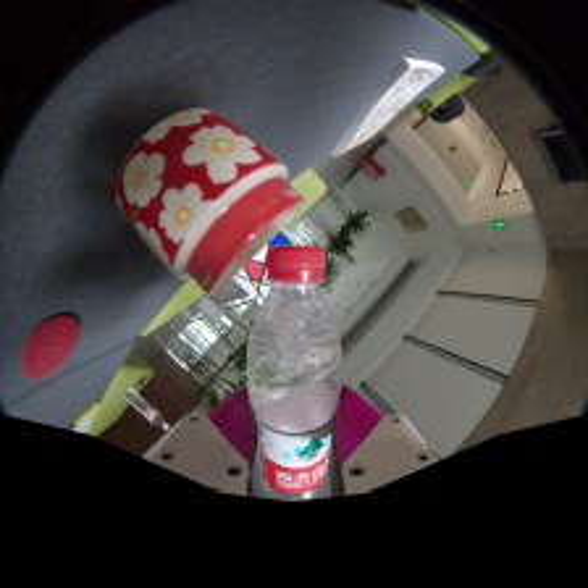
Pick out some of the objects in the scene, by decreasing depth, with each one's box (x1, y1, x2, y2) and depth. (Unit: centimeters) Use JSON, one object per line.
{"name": "green potted plant", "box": [323, 210, 370, 291], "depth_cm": 592.3}
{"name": "red floral ceramic cup", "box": [116, 108, 302, 291], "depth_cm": 8.2}

